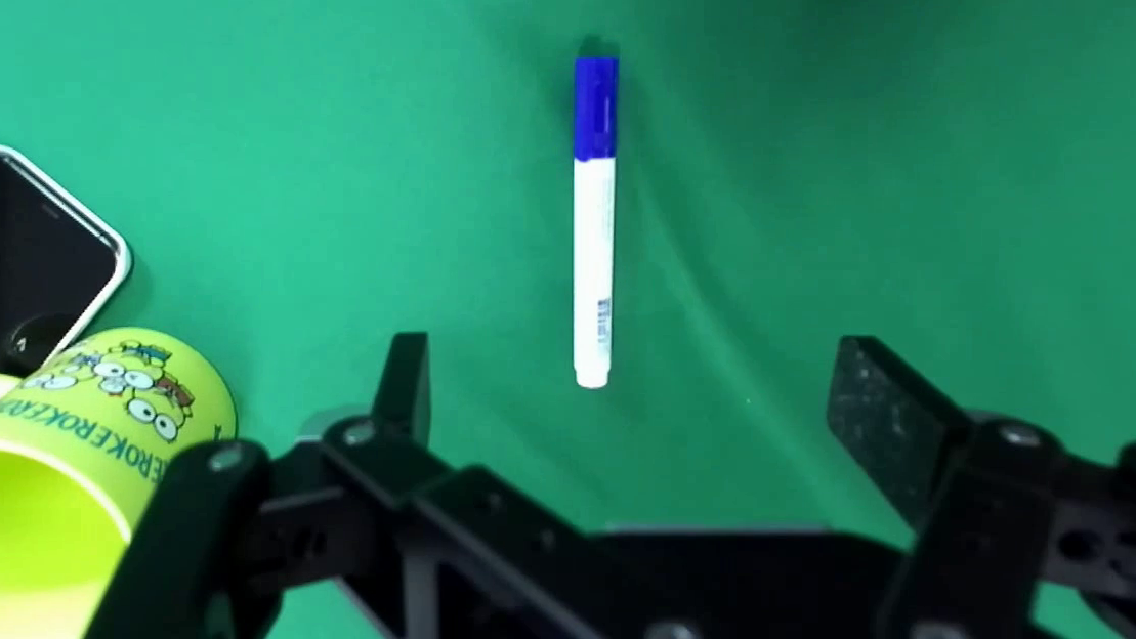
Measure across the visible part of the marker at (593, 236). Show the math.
True span ~ 13.4 cm
Edge pixels: (591, 388), (596, 58)
Apparent span = sqrt((596 - 591)**2 + (388 - 58)**2) = 330 px
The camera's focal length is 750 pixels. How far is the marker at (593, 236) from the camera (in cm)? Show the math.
Distance from the camera = focal length * true span / apparent span = 750 * 13.4 / 330 = 30.5 cm
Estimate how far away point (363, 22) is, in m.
0.286
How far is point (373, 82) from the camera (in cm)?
29.2
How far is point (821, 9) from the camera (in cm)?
27.9
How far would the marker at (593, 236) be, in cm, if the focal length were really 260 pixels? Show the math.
Distance from the camera = focal length * true span / apparent span = 260 * 13.4 / 330 = 10.6 cm
